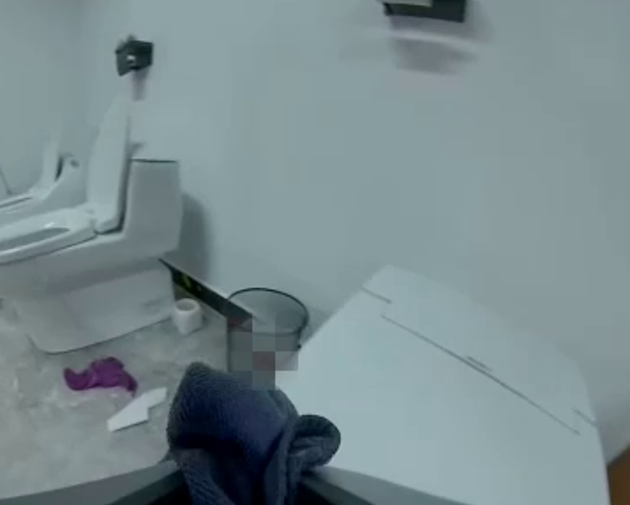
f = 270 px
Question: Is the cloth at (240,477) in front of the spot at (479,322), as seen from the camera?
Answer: Yes

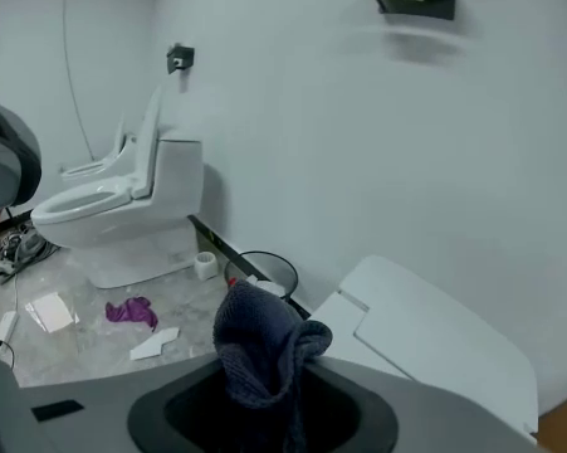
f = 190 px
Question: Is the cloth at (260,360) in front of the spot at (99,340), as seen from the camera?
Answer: Yes

